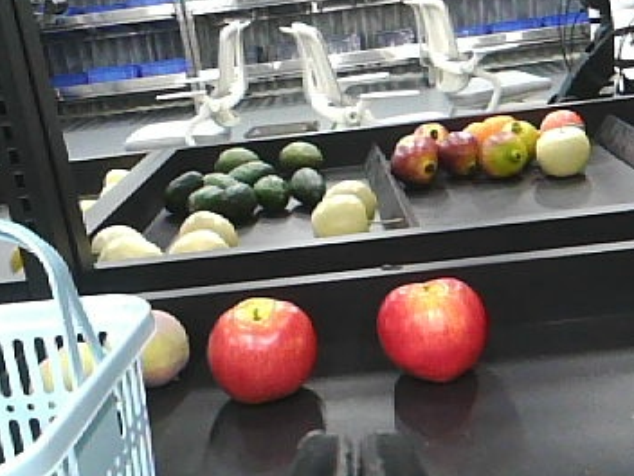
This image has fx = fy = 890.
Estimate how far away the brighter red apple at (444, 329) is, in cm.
79.3
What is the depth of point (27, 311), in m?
0.665
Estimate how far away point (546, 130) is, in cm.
153.3
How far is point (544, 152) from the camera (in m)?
1.403
